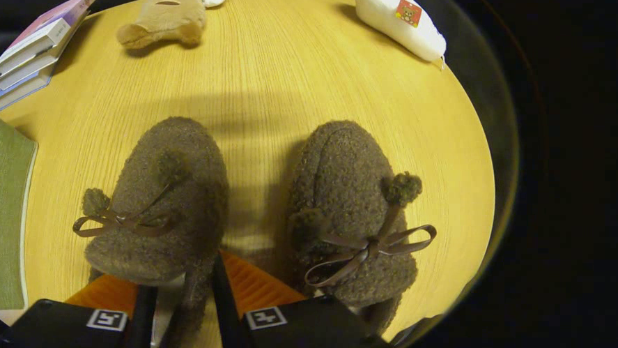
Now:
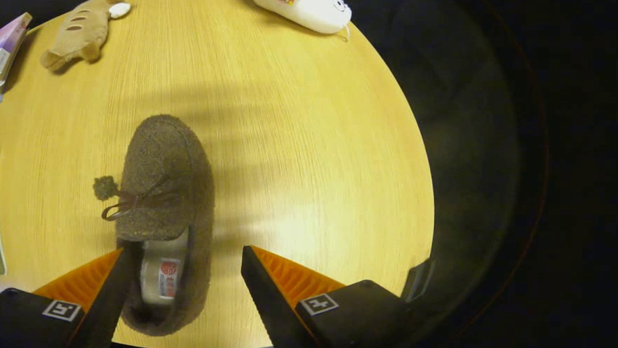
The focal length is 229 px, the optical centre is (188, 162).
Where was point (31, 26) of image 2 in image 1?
[92, 10]
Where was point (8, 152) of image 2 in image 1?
[50, 148]
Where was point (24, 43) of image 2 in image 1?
[84, 25]
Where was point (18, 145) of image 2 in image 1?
[68, 141]
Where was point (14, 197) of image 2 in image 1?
[53, 215]
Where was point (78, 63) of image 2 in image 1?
[167, 47]
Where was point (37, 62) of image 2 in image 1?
[101, 45]
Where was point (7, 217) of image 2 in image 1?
[37, 239]
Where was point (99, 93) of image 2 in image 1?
[208, 84]
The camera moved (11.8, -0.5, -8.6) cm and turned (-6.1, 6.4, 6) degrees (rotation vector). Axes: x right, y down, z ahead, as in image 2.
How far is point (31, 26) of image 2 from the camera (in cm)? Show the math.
In image 1: (92, 10)
Lens distortion: too large to triangulate
Depth ≈ 48.3 cm
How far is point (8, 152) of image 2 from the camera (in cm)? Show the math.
In image 1: (50, 148)
Lens distortion: too large to triangulate
Depth ≈ 32.7 cm
